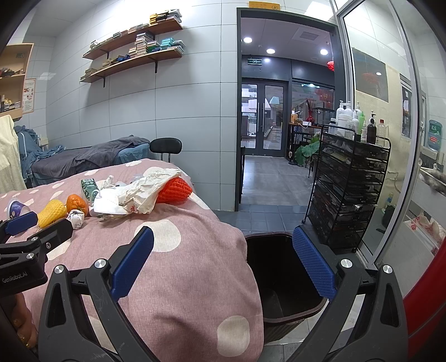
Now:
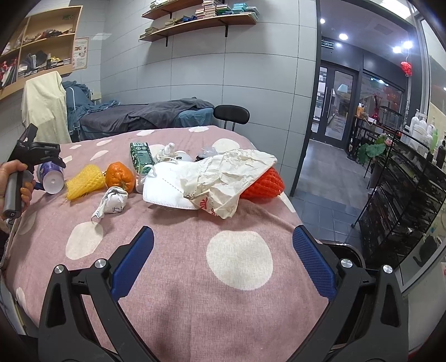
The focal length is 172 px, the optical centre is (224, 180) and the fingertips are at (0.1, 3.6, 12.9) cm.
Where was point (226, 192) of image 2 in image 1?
[143, 196]
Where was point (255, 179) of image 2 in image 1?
[161, 185]
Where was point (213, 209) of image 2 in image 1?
[137, 208]
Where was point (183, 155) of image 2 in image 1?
[121, 184]
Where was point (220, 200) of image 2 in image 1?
[140, 202]
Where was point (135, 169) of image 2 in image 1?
[87, 198]
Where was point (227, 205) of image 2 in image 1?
[144, 203]
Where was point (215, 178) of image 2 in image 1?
[136, 189]
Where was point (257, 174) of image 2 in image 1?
[162, 181]
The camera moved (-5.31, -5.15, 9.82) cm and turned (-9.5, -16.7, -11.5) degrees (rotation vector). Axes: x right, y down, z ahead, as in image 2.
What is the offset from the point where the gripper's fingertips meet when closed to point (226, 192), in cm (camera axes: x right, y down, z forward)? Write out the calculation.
Match in image 1: (143, 196)
Lens distortion: small
Without the rotation = (143, 196) rotated by (9.5, 16.7, 11.5) degrees = (199, 157)
Parallax in y = 157 − 192 = -35 px
Pixels from centre = 157 − 180 = -23 px
Depth = (focal length × move down − pixels from centre × move ahead) / parallax = (172 × (-5.15) − (-23) × 9.82) / (-35) = (-885.8 − (-225.86)) / (-35) = -659.94 / (-35) = 18.9 cm
Right of the camera = (x − centre x) × depth / focal length = (226 − 224) × 18.9 / 172 = 0.2 cm
Down from the camera = (y − centre y) × depth / focal length = (192 − 180) × 18.9 / 172 = 1.3 cm
From the fingertips = (right, down, depth) − fingertips = (0.2, 1.3, 18.9) − (0.1, 3.6, 12.9) = (0.1, -2.3, 6.0) cm
Would closing now pinch that exact spot? no
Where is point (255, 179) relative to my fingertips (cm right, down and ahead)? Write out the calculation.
Match in image 1: (161, 185)
Lens distortion: too large to triangulate
Depth ≈ 19.3 cm
Right of the camera = (x − centre x) × depth / focal length = (255 − 224) × 19.3 / 172 = 3.5 cm
Down from the camera = (y − centre y) × depth / focal length = (179 − 180) × 19.3 / 172 = -0.1 cm
From the fingertips = (right, down, depth) − fingertips = (3.5, -0.1, 19.3) − (0.1, 3.6, 12.9) = (3.4, -3.7, 6.4) cm
Would closing now pinch that exact spot? no
